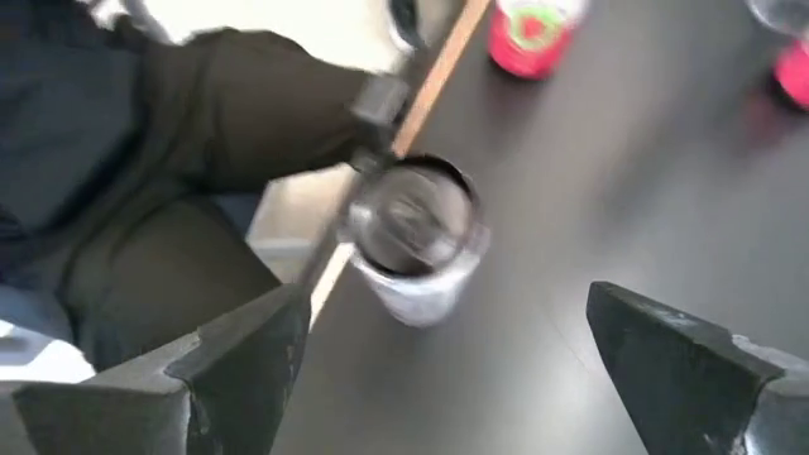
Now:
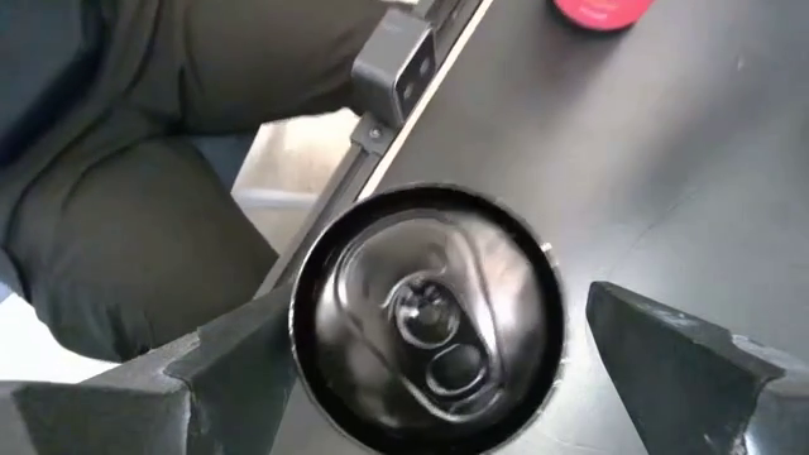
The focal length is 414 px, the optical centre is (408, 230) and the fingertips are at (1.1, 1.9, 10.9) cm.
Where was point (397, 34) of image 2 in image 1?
[381, 91]
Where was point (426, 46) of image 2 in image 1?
[406, 100]
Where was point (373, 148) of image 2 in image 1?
[369, 172]
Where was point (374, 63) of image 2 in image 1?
[368, 111]
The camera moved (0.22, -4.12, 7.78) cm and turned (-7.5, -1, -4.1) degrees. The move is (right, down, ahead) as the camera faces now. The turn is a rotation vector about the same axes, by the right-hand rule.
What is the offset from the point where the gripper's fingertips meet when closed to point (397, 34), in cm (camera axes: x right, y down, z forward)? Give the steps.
Match in image 1: (381, 91)
Lens distortion: small
Without the rotation = (381, 91) rotated by (7.5, 1, 4.1) degrees = (400, 26)
Disparity in y = 26 - 34 = -8 px, too small to triangulate
Depth by eye ≈ 21.3 cm
Right of the camera = (x - centre x) × depth / focal length = (397 - 408) × 21.3 / 414 = -0.6 cm
Down from the camera = (y - centre y) × depth / focal length = (34 - 230) × 21.3 / 414 = -10.1 cm
From the fingertips = (right, down, depth) - fingertips = (-0.6, -10.1, 21.3) - (1.1, 1.9, 10.9) = (-1.7, -12.0, 10.4) cm
If I closed now, would that point be between the fingertips? no
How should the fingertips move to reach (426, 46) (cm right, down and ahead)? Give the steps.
Match in image 1: (406, 100)
Lens distortion: small, but the point shifts too little to triangulate reliably
Depth by eye ≈ 22.0 cm
Right of the camera = (x - centre x) × depth / focal length = (426 - 408) × 22.0 / 414 = 1.0 cm
Down from the camera = (y - centre y) × depth / focal length = (46 - 230) × 22.0 / 414 = -9.8 cm
From the fingertips = (right, down, depth) - fingertips = (1.0, -9.8, 22.0) - (1.1, 1.9, 10.9) = (-0.1, -11.7, 11.1) cm
If I closed now, would that point be between the fingertips? no
